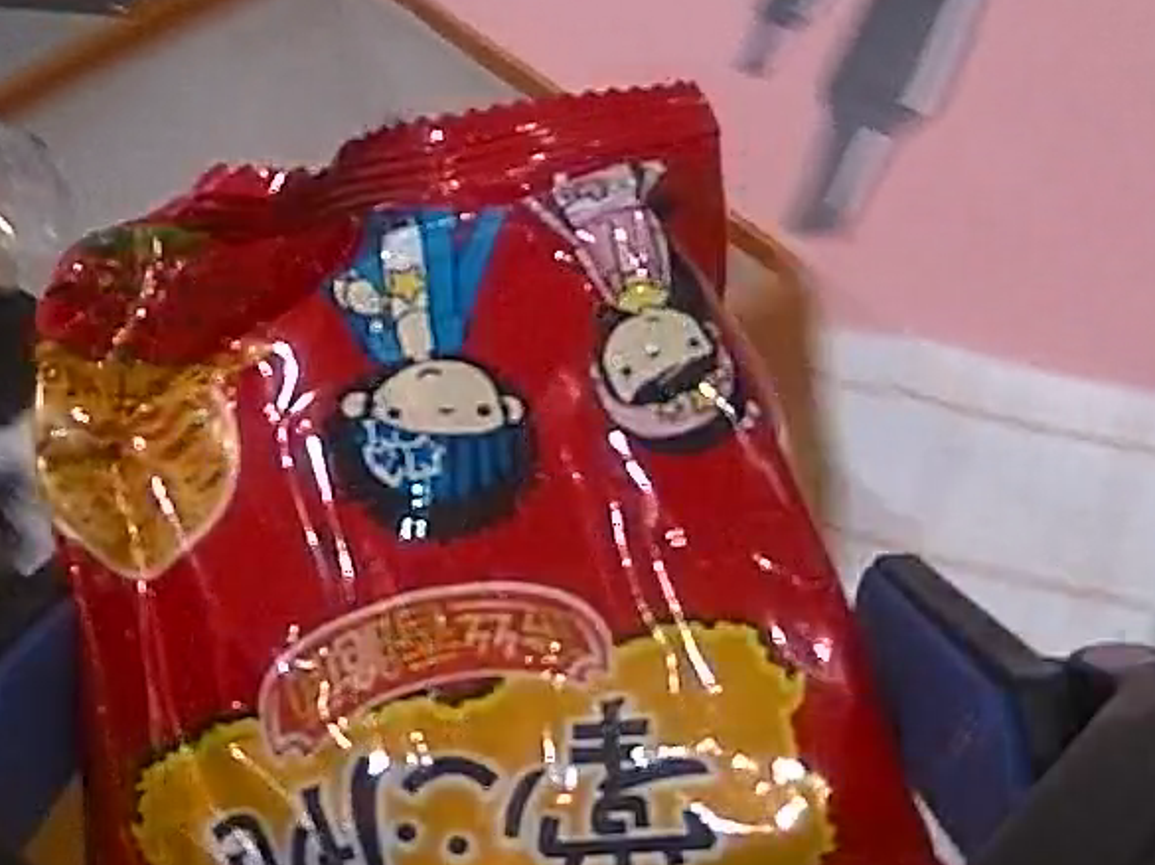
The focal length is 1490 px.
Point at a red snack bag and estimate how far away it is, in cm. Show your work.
Position in the image: (464, 617)
Opposite edges: (80, 620), (817, 531)
Size in the image = √((817 - 80)² + (620 - 531)²) = 742 px
True size ≈ 6.4 cm
Depth = focal length × true size / size in the image = 1490 × 6.4 / 742 = 12.9 cm
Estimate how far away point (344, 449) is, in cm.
12.9
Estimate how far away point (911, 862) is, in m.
0.113
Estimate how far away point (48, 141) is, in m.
0.403
